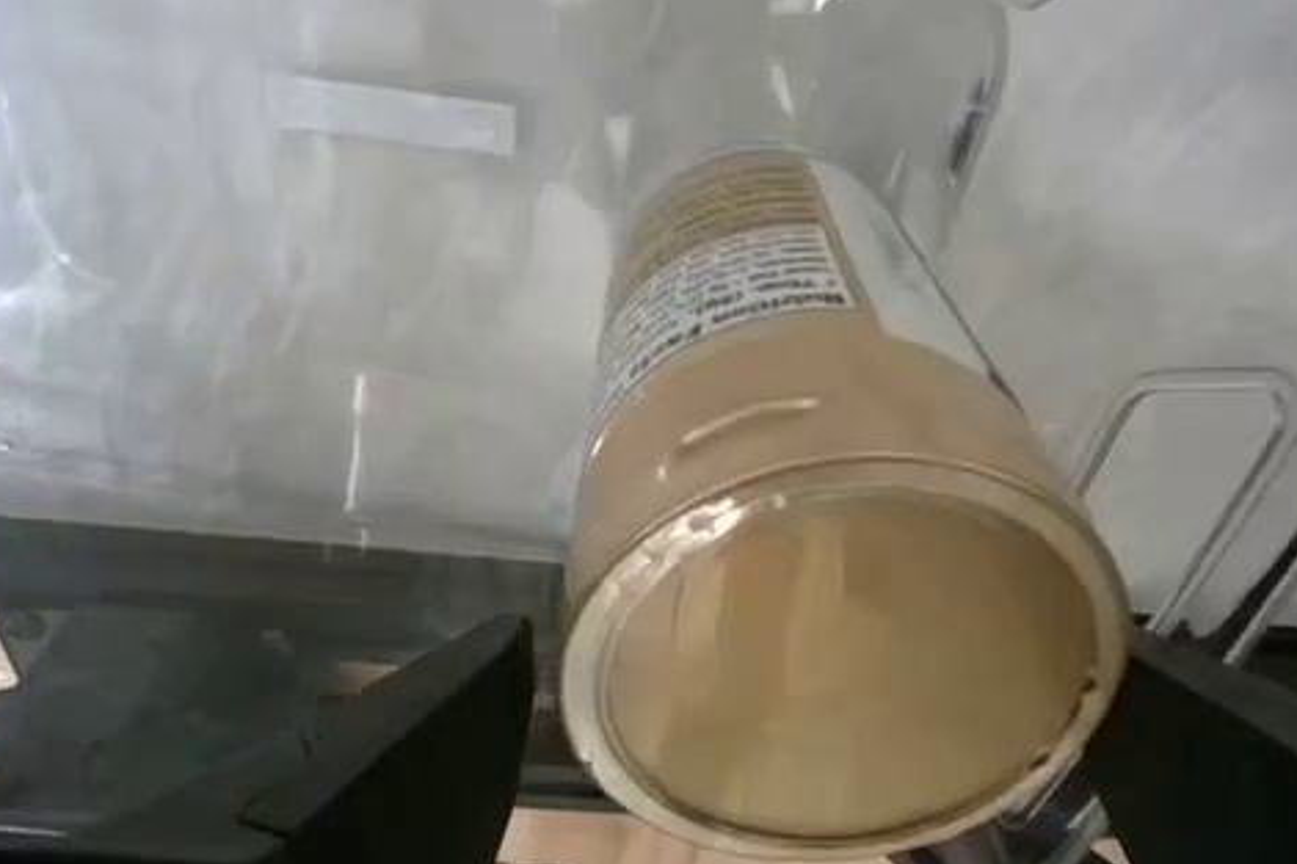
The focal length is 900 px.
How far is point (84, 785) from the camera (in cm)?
16.8
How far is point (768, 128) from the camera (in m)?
0.173
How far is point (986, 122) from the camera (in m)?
0.176
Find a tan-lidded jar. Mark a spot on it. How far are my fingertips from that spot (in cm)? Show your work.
Where the fingertips would meet: at (805, 651), depth ≈ 11.0 cm
Tan-lidded jar: at (854, 633), depth ≈ 10.1 cm
Forward = object depth − fingertip depth = 10.1 − 11.0 = -0.9 cm
Right of the fingertips ≈ 0.5 cm
Down from the fingertips ≈ -0.3 cm
Straight-line distance = √(forward² + right² + down²) = √((-0.9)² + 0.5² + (-0.3)²) = 1.1 cm
